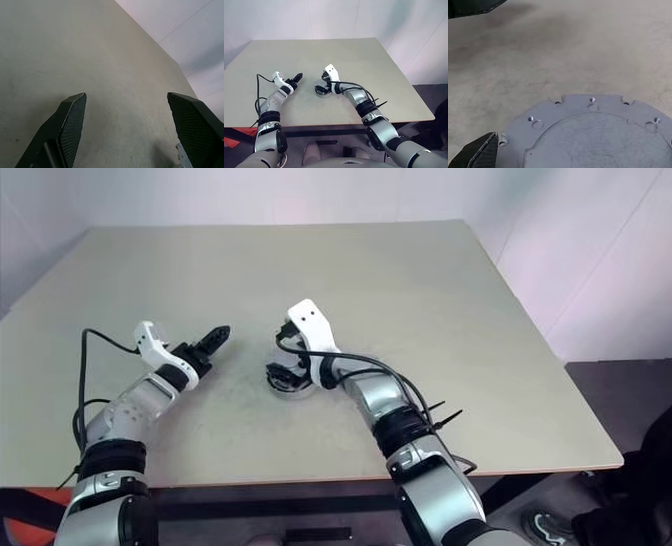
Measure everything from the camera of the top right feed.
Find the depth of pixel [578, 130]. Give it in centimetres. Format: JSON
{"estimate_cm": 10.7}

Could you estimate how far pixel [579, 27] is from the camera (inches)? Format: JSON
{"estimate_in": 8.3}

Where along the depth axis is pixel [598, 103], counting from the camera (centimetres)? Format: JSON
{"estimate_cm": 12.0}

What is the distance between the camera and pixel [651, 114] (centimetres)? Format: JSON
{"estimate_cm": 11.5}

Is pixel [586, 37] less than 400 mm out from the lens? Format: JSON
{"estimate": true}

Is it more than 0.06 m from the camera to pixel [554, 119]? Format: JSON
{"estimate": true}

